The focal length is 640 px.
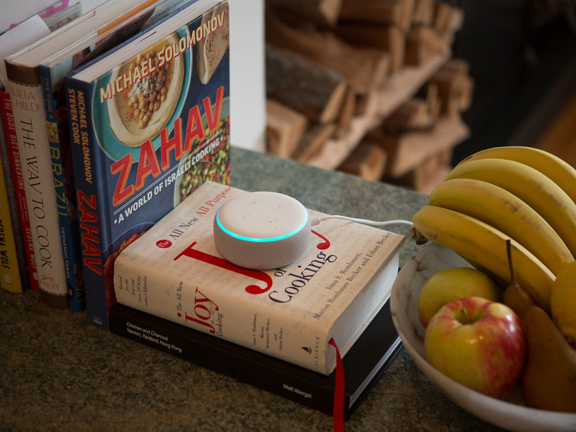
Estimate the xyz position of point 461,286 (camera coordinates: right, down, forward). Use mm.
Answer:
(158, 64, 587)

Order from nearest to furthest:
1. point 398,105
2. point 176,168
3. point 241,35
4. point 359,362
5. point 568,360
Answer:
point 568,360 → point 359,362 → point 176,168 → point 241,35 → point 398,105

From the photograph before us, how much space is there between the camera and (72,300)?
0.72m

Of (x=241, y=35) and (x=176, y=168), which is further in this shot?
(x=241, y=35)

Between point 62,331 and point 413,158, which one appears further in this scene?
point 413,158

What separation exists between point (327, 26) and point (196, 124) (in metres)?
1.09

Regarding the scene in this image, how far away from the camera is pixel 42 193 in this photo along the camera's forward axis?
659 mm

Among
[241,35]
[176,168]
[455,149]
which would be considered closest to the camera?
[176,168]

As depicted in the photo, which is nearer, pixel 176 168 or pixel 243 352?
pixel 243 352

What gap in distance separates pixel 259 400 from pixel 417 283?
0.64ft

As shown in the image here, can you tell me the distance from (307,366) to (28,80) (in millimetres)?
376

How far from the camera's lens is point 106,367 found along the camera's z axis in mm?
651

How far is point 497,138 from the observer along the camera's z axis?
2585mm

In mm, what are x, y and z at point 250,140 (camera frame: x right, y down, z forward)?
(-72, -142, 1215)

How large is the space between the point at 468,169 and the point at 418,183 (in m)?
1.57

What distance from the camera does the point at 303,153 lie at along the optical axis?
1.57 metres

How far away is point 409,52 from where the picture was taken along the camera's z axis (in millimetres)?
1900

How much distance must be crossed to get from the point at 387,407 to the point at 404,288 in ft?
0.38

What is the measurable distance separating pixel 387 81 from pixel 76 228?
4.50 feet

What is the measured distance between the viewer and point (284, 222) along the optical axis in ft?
2.15

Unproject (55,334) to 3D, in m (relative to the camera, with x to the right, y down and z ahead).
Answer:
(-0.25, 0.13, 0.69)

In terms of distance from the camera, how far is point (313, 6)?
1.61 m

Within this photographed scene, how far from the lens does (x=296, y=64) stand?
1.55 metres
